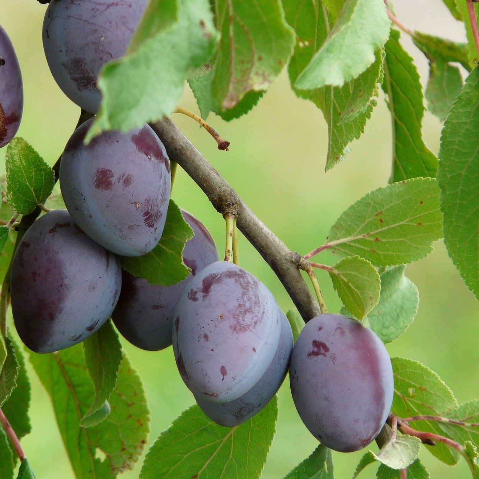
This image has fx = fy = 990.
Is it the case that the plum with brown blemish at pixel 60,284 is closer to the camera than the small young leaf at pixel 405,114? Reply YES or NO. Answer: YES
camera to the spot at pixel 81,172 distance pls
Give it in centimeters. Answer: 27.4cm
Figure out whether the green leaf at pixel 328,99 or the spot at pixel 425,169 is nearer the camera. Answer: the green leaf at pixel 328,99
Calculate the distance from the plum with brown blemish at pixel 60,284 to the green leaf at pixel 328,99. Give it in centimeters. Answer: 9.9cm
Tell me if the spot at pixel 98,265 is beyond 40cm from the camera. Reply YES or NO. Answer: NO
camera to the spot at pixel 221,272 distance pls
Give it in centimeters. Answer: 28.0cm
